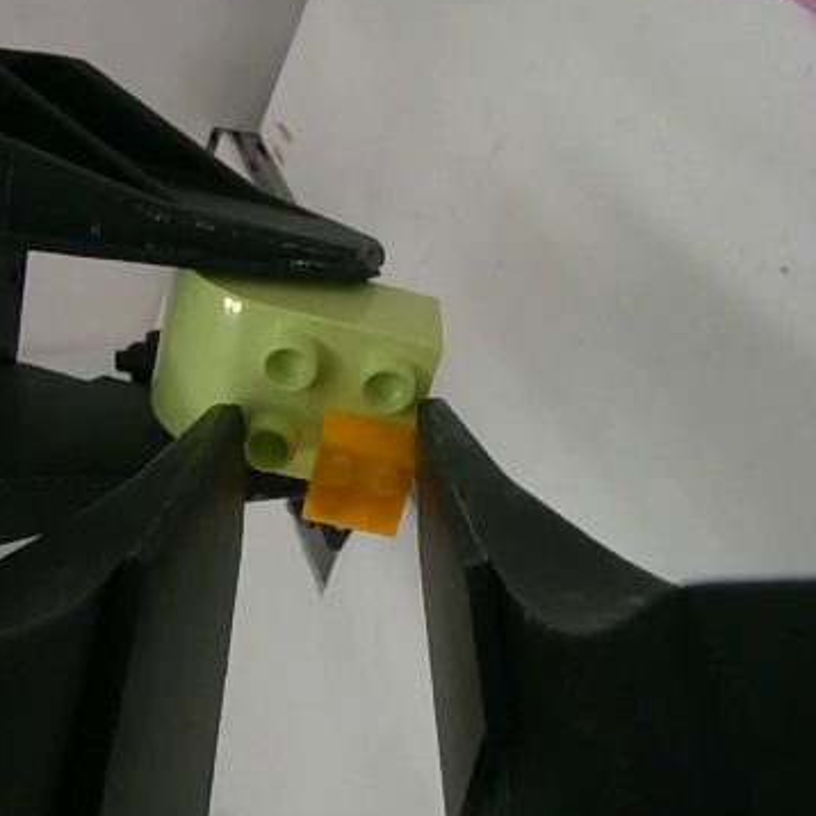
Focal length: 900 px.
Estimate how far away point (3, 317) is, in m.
0.188
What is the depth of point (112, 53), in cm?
74.5
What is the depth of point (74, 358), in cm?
92.6
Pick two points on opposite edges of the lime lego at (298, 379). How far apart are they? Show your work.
Actual size ≈ 4.9 cm
Edges: (154, 369), (429, 389)
Apparent size = √((429 − 154)² + (389 − 369)²) = 276 px
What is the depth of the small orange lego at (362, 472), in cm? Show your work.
Actual size ≈ 1.9 cm
Edges: (351, 528), (374, 417)
Apparent size = √((374 − 351)² + (528 − 417)²) = 113 px
Distance from the camera = focal length × actual size / apparent size = 900 × 1.9 / 113 = 15.1 cm
